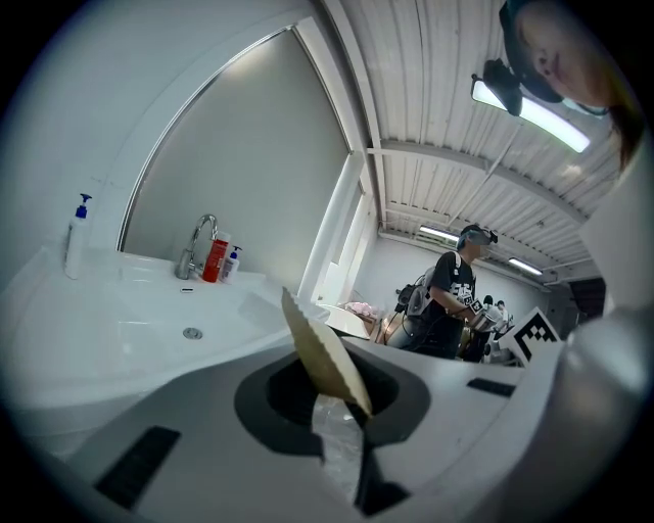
(1) Okay, how far behind the surface at (x=352, y=253) does the surface at (x=393, y=259) sit?
A. 2.7 m
B. 1.5 m
Solution: B.
(2) Give me the direct distance from the surface at (x=405, y=186) to the surface at (x=193, y=323).
A. 3.4 m
B. 2.4 m
Solution: A.
(3) From where the camera stands, is the surface at (x=460, y=277) or the surface at (x=405, y=186) closer?
A. the surface at (x=405, y=186)
B. the surface at (x=460, y=277)
Solution: B.
(4) Find which of the surface at (x=330, y=132) and the surface at (x=193, y=323) lies farther from the camera.
A. the surface at (x=330, y=132)
B. the surface at (x=193, y=323)
Solution: A.
(5) Estimate the distance that separates the surface at (x=352, y=253) and the surface at (x=288, y=251).
A. 0.8 m
B. 3.2 m
C. 6.2 m
D. 1.6 m
Solution: D.
(6) What's the range from the camera to the surface at (x=288, y=251)?
A. 2.5 m
B. 1.3 m
Solution: B.
